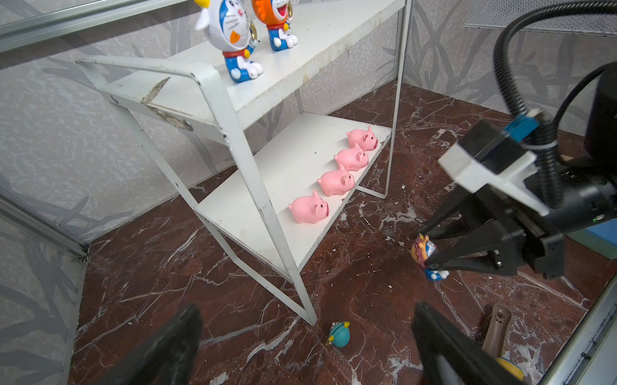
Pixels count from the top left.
Q: Tell me the sideways offset of the teal figurine relative to the end effector. (in cm) Roughly is fine.
A: Probably 5 centimetres to the right.
Q: How far in front of the tool tip does the teal figurine sit along the tool axis, ignoring sideways offset? (in cm) Roughly is fine.
A: Still 12 centimetres.
